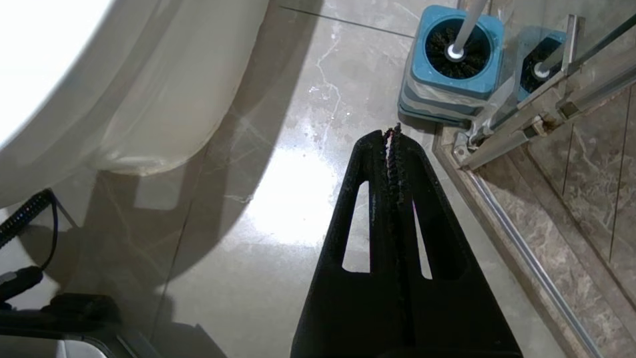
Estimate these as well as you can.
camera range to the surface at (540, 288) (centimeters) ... 58
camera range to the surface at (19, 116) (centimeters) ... 25
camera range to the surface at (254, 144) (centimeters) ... 67
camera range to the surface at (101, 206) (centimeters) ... 67
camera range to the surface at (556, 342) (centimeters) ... 60
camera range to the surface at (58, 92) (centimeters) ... 26
